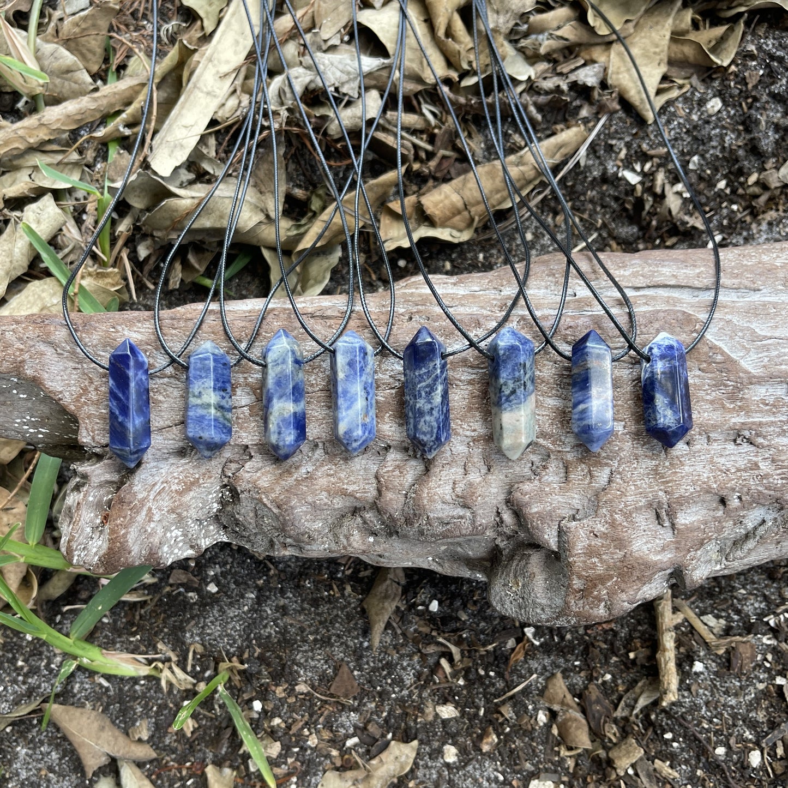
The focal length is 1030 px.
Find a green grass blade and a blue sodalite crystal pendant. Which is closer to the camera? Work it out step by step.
Green grass blade: pixel (60, 270), depth ≈ 31.0 cm
Blue sodalite crystal pendant: pixel (426, 393), depth ≈ 25.9 cm
Compare the depths: 25.9 < 31.0
Closer: blue sodalite crystal pendant
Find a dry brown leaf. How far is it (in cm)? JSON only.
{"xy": [467, 191], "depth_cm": 32.4}
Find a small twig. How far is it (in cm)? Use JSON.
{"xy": [667, 650], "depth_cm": 30.9}
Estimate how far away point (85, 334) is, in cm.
26.9
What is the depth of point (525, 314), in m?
0.28
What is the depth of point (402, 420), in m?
0.27
